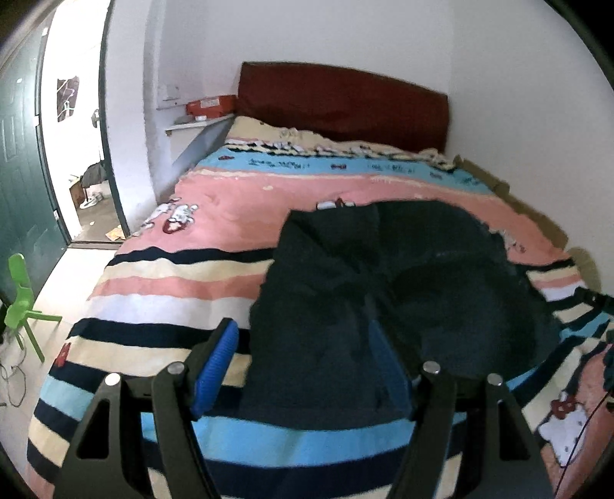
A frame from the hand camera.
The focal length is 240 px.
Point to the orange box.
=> (211,106)
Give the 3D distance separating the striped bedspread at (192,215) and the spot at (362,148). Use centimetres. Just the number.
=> 110.7
